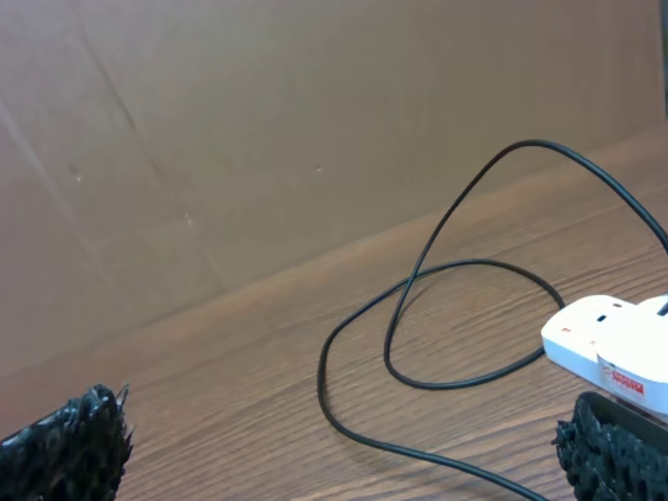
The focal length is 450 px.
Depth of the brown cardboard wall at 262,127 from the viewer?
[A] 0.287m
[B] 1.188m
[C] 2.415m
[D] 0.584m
D
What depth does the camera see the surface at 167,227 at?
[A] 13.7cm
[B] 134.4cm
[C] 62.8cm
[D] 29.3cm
C
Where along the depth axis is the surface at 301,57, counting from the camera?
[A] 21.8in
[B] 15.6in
A
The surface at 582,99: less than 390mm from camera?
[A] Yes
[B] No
B
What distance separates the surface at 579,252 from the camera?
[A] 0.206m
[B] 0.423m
B
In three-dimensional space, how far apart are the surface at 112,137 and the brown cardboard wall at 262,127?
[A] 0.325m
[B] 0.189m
B
